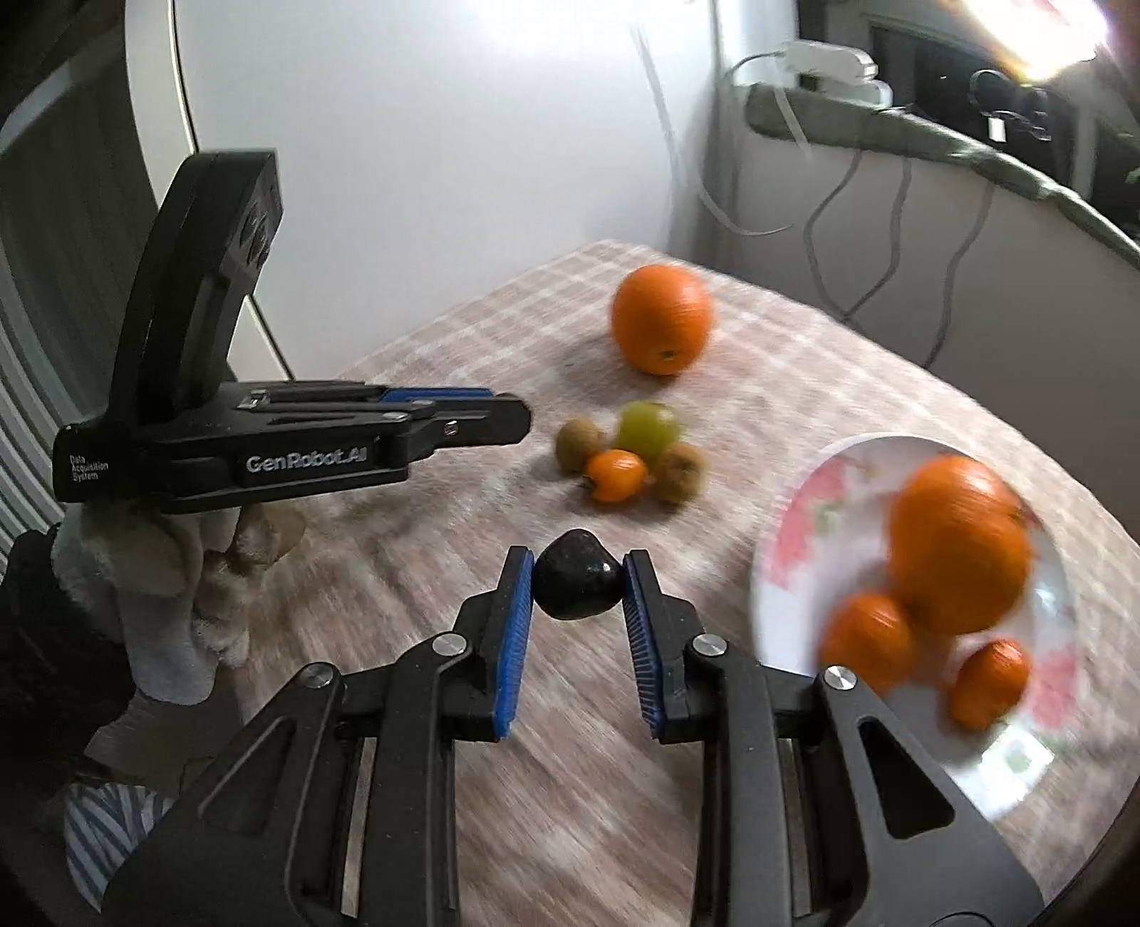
The side of the image the dark avocado must move toward to reach the white flowered plate at x=820, y=500 is the right.
Toward the white flowered plate at x=820, y=500, the loose orange at x=663, y=318 must move in the image in this vertical direction: down.
the depth move for the green fruit at x=647, y=430 to reach the dark avocado, relative to the camera, is closer
